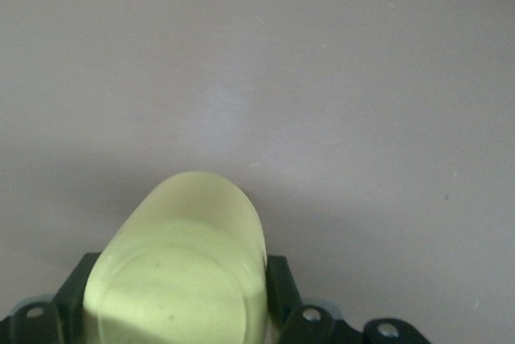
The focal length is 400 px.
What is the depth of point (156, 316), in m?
0.115
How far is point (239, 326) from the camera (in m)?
0.116
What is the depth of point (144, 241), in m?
0.120
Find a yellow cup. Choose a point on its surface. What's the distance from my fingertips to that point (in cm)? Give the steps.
Where the fingertips would meet: pixel (188, 274), depth ≈ 16.4 cm
Yellow cup: pixel (175, 295), depth ≈ 11.6 cm
Forward = object depth - fingertip depth = 11.6 - 16.4 = -4.8 cm
Right of the fingertips ≈ 0.0 cm
Down from the fingertips ≈ -1.1 cm
Total distance = √(forward² + right² + down²) = √((-4.8)² + 0.0² + (-1.1)²) = 4.9 cm
